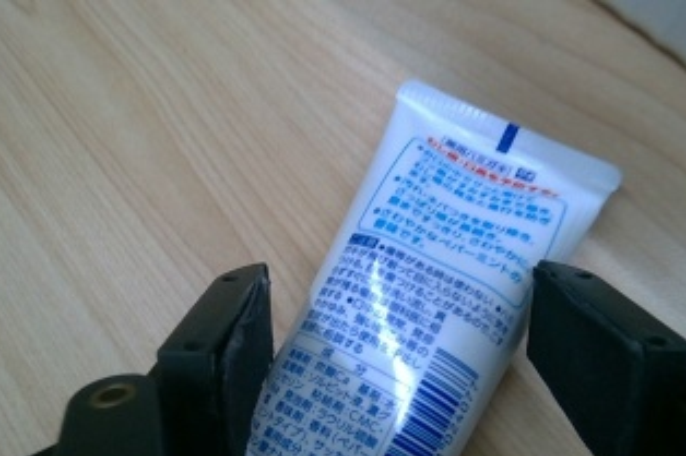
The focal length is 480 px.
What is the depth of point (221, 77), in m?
0.148
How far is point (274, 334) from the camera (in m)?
0.125
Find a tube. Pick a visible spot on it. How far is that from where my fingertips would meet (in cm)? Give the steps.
Where the fingertips would meet: at (401, 289), depth ≈ 11.2 cm
Tube: at (448, 219), depth ≈ 10.9 cm
Forward = object depth - fingertip depth = 10.9 - 11.2 = -0.3 cm
Right of the fingertips ≈ 1.1 cm
Down from the fingertips ≈ -1.6 cm
Total distance = sqrt(forward^2 + right^2 + down^2) = sqrt((-0.3)^2 + 1.1^2 + (-1.6)^2) = 2.0 cm
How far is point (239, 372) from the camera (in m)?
0.071
